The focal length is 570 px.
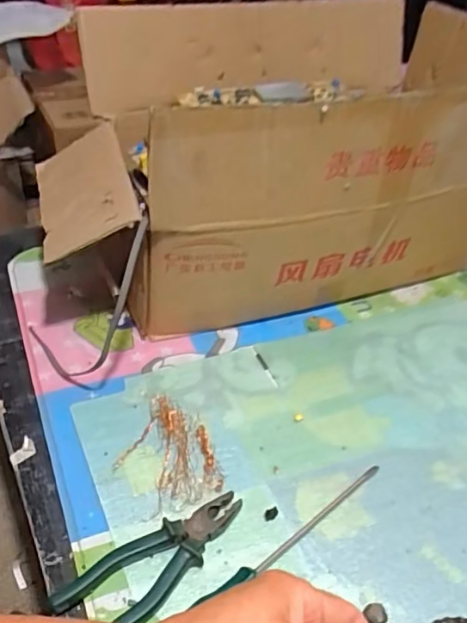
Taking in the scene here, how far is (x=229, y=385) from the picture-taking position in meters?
0.697

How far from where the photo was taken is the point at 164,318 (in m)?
0.742

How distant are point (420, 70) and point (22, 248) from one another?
25.92 inches

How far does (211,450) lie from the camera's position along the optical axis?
60.9 centimetres

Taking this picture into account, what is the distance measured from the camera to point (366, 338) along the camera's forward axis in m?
0.782

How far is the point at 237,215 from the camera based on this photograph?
0.646 m

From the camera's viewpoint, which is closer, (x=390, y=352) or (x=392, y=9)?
(x=390, y=352)

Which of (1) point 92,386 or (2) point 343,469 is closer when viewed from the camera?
(2) point 343,469

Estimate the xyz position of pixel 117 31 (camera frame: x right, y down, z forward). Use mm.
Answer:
(-162, -380, 841)

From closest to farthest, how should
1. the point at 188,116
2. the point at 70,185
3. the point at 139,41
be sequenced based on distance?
the point at 188,116 < the point at 70,185 < the point at 139,41

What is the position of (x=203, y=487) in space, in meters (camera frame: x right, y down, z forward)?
(-0.031, 0.184, 0.569)

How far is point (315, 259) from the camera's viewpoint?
73.9cm

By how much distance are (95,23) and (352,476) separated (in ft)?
2.233

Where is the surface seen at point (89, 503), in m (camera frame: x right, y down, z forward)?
(-0.146, 0.195, 0.549)

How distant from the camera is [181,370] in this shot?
710 millimetres

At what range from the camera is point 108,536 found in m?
0.525

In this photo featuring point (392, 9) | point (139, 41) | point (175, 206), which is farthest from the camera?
point (392, 9)

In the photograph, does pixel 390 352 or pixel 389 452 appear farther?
pixel 390 352

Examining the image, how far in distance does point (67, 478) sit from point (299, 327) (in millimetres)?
383

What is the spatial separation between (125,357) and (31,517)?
0.790 feet

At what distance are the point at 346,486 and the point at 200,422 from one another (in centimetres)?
17.5

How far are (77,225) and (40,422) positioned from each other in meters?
0.235

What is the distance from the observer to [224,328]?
78.2 centimetres
